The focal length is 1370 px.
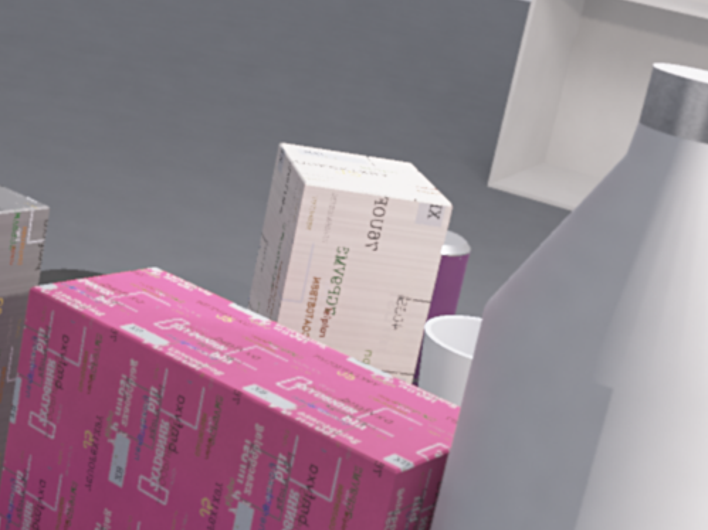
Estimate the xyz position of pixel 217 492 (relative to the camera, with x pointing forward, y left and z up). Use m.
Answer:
(0.441, 0.044, -0.073)

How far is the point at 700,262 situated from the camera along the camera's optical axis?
360 millimetres

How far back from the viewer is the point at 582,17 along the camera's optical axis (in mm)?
1874

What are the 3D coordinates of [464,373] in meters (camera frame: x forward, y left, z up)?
(0.748, -0.060, -0.059)

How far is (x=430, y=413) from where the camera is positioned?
448 millimetres

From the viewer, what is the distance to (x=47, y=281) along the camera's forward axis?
0.704 meters

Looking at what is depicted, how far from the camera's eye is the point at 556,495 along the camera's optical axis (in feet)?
1.195

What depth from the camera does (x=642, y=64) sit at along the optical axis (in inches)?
72.96

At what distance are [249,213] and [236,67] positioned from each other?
90.5cm

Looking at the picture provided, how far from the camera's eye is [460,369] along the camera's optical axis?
0.748 meters

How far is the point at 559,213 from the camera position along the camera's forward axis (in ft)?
5.424

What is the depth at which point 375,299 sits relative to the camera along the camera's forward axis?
0.638 m

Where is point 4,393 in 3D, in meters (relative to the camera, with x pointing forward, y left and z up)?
(0.550, 0.140, -0.052)

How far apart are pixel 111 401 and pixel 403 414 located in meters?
0.102

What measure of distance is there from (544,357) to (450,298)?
503 mm
